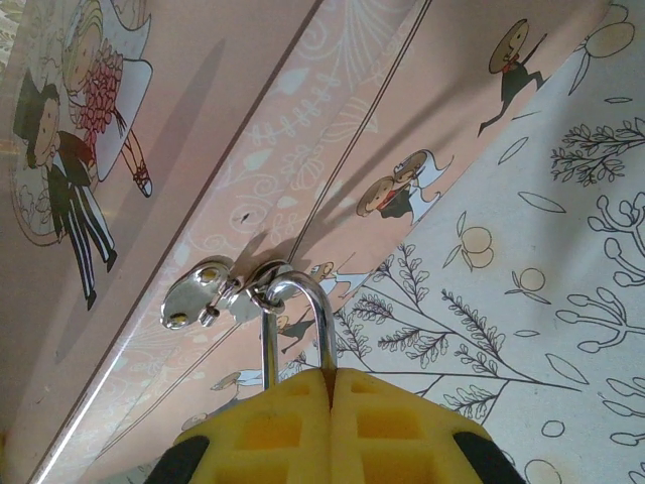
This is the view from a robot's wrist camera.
From where the picture was taken, the point at (280, 403) is about 7 centimetres away.
From where the picture was taken, the point at (576, 325) is about 11 centimetres away.
From where the picture was taken, the point at (509, 344) is about 12 centimetres away.
From where the picture was taken, the point at (363, 39) is about 7 centimetres away.
From where the picture was taken, the point at (620, 51) is about 11 centimetres away.
From where the picture was taken, the point at (627, 79) is about 11 centimetres away.
